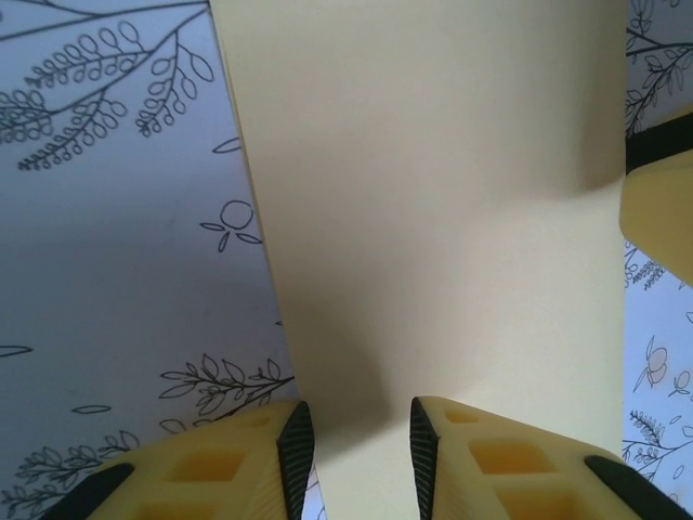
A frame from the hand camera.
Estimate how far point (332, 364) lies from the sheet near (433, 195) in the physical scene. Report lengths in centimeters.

Roughly 4.4 cm in a straight line.

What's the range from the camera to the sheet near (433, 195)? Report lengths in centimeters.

Depth: 9.5 cm.

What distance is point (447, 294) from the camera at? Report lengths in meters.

Depth: 0.102 m.

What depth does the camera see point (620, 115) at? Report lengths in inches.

Estimated at 4.4 in.

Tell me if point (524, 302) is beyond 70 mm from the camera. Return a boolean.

true

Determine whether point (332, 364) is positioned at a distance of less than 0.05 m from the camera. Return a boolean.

false

